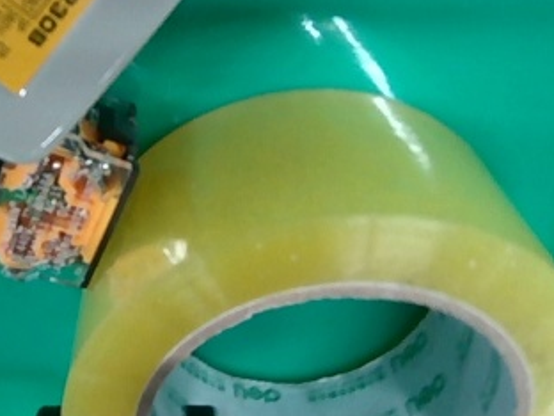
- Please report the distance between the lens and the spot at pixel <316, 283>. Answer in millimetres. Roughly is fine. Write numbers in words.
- One hundred twenty-two millimetres
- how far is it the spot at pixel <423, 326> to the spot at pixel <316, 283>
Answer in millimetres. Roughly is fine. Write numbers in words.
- Eighty-five millimetres
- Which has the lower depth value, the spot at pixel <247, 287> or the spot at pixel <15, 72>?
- The spot at pixel <15, 72>
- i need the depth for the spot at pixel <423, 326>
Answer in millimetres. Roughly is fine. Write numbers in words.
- One hundred ninety-eight millimetres
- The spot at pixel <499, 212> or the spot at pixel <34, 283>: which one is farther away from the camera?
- The spot at pixel <34, 283>
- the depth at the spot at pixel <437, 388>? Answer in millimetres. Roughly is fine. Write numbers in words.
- One hundred eighty-five millimetres
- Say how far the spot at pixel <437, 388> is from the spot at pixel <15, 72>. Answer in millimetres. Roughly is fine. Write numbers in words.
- One hundred thirty-eight millimetres
